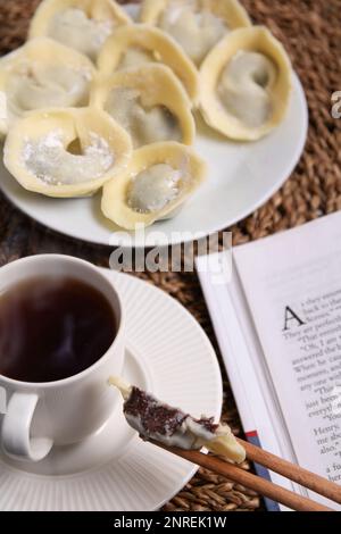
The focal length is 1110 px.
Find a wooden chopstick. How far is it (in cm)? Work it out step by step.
Position in the image: (247, 480)
Edges: (151, 441), (331, 509)
Size in the image = sqrt((331 - 151)^2 + (509 - 441)^2) = 192 px
Real size ≈ 8.6 cm
Depth = focal length * real size / size in the image = 1110 * 8.6 / 192 = 49.7 cm
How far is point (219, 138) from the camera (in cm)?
71.0
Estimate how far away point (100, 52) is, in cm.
72.1
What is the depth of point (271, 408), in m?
0.58
